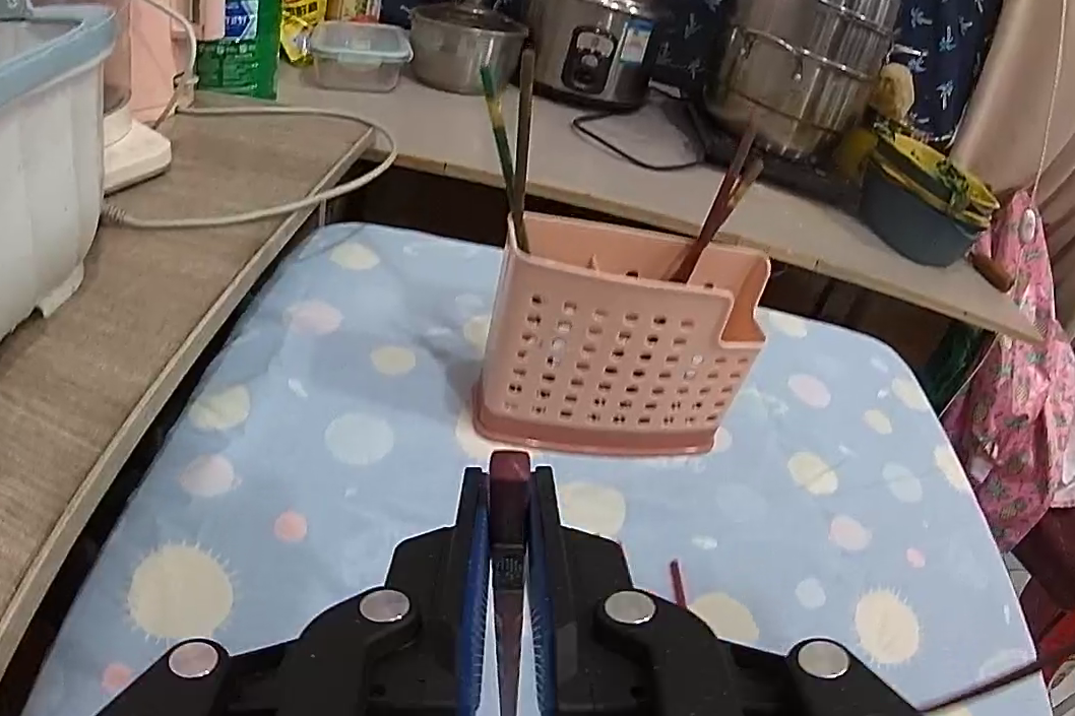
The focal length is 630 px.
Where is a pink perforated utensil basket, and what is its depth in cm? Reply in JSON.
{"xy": [605, 356], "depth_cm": 38.8}
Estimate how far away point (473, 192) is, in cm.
79.2
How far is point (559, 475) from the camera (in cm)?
41.6
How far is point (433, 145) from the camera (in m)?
0.73
